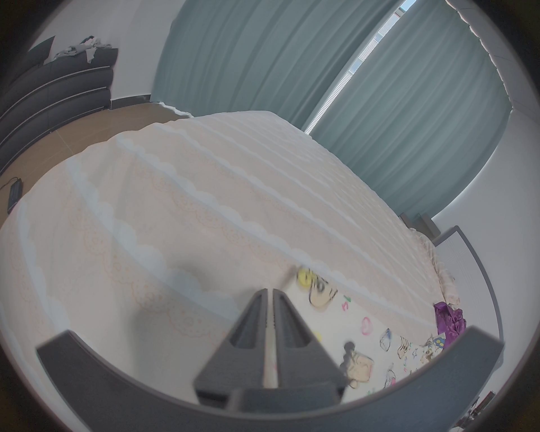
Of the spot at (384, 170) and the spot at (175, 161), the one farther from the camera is the spot at (384, 170).
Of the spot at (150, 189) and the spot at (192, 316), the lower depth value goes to the spot at (192, 316).
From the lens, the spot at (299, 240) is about 160 mm away.
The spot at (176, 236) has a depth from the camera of 98 mm.
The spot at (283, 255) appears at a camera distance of 136 mm.
